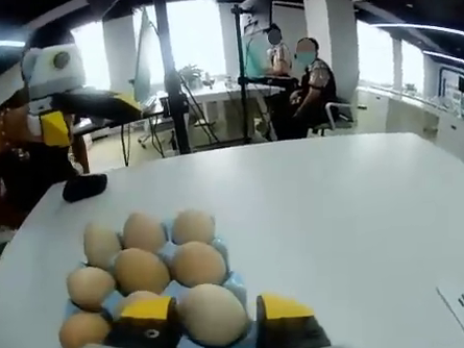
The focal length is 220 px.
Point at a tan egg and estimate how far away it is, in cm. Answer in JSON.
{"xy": [198, 265], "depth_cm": 15.3}
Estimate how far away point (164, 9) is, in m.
0.448
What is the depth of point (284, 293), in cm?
17.1
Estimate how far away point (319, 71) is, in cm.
145.9
